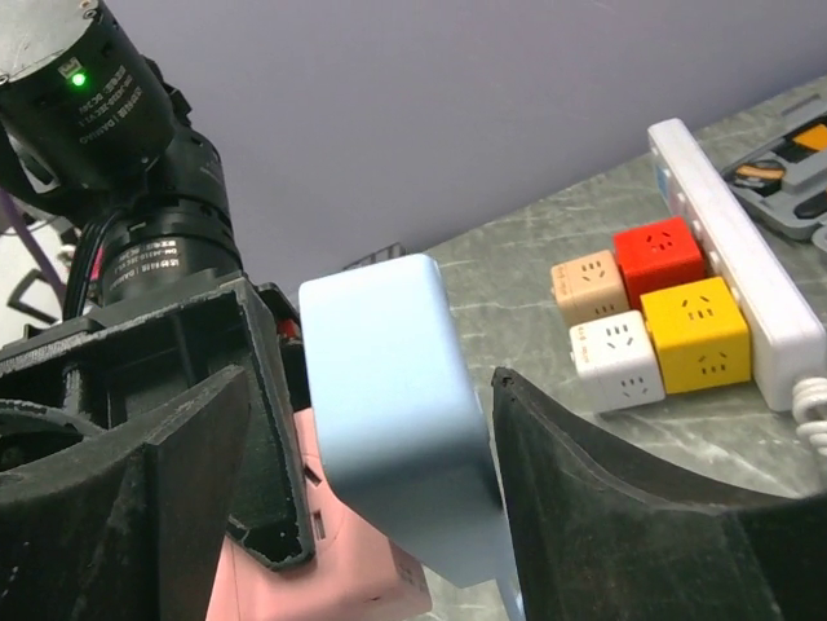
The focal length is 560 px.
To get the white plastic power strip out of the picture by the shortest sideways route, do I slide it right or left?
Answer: right
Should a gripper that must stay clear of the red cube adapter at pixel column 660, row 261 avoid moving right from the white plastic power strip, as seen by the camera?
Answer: no
